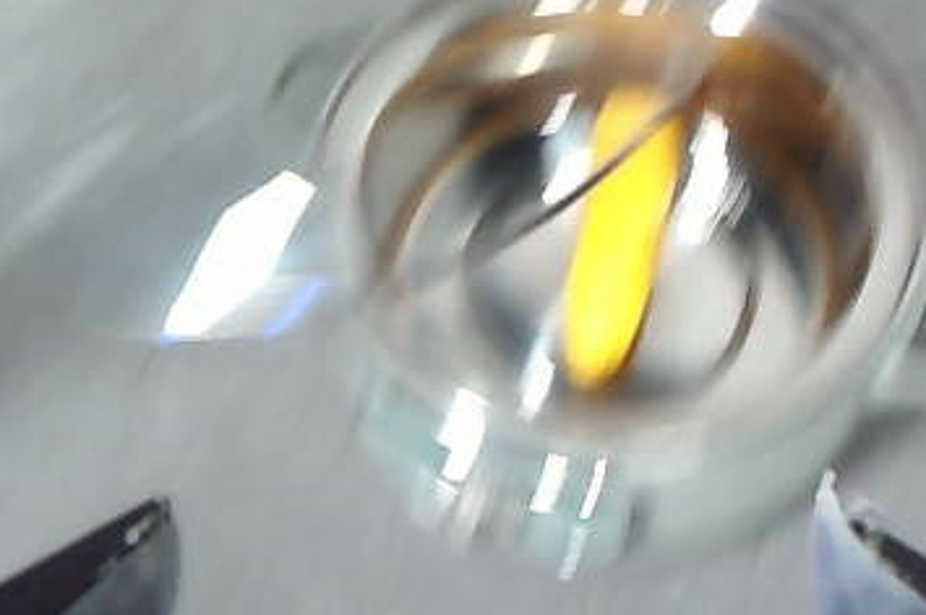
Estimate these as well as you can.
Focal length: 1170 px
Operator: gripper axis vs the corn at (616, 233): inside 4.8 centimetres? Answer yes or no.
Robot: no
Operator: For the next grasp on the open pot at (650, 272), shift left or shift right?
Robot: right
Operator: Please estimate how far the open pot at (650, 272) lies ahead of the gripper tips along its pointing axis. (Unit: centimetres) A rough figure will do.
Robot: around 35 centimetres
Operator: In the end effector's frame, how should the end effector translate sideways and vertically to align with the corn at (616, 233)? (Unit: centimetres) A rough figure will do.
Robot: right: 4 centimetres / down: 8 centimetres
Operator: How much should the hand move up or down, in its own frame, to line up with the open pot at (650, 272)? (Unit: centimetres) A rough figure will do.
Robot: down: 10 centimetres
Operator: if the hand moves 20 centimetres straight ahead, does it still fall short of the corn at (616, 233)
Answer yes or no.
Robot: yes
